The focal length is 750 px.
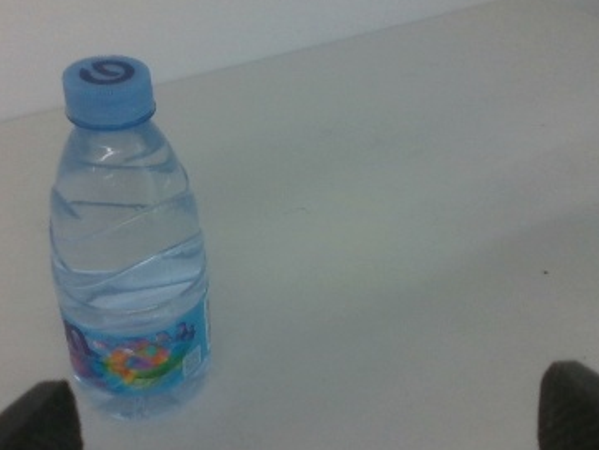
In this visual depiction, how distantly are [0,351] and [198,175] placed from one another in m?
0.196

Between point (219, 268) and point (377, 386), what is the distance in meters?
0.128

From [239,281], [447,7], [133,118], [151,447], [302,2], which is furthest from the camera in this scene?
[447,7]

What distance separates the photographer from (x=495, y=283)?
0.443 m

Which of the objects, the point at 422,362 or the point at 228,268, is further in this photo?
the point at 228,268

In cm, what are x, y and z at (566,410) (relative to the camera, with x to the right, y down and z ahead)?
(3.8, 2.7, 10.8)

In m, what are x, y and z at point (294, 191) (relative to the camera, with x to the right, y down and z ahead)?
(-0.003, -0.023, 0.520)

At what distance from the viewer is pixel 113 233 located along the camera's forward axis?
0.293m

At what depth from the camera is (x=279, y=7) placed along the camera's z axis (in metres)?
0.682

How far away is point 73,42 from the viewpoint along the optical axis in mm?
592

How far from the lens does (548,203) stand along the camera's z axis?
1.675 feet

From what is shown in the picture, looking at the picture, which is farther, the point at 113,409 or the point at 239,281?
the point at 239,281

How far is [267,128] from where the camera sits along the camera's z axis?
59.6cm

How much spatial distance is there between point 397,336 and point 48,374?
0.597 feet

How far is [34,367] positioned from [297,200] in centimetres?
20.8

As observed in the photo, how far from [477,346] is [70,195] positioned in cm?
22.6

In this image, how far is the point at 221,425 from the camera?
13.91 inches

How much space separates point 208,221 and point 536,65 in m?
0.374

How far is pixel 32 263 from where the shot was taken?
452 mm

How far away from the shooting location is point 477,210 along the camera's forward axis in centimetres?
50.3

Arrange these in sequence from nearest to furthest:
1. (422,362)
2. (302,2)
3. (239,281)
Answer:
(422,362), (239,281), (302,2)

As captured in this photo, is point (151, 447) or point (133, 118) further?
point (151, 447)

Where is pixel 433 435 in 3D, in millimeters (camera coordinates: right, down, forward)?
(63, 98, 351)
